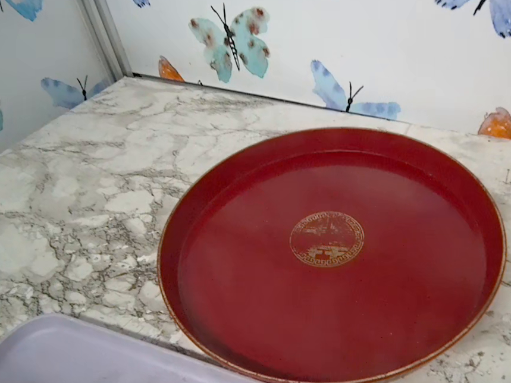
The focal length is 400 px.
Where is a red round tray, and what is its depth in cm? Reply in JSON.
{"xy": [331, 244], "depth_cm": 37.2}
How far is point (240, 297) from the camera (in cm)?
34.1
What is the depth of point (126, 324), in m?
0.338
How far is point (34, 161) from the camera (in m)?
0.534
